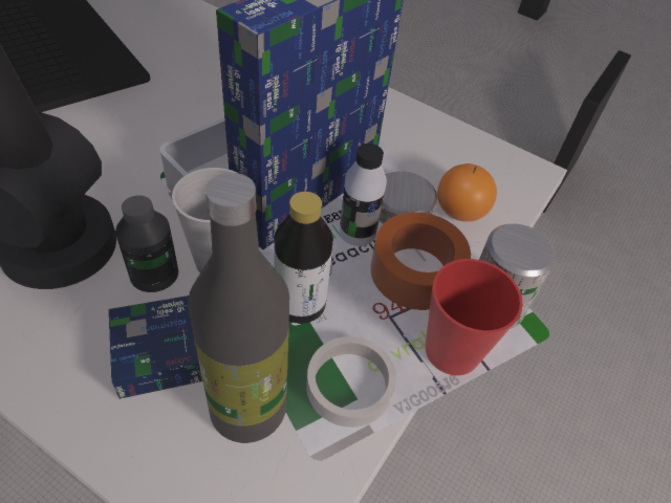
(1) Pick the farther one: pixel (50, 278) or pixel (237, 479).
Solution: pixel (50, 278)
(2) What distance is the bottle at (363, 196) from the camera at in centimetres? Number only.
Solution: 67.2
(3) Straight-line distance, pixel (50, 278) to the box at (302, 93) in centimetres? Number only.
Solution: 33.6
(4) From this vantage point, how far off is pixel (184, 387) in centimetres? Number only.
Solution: 59.9
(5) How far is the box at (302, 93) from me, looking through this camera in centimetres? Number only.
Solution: 59.9
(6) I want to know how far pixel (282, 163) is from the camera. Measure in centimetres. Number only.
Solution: 64.5
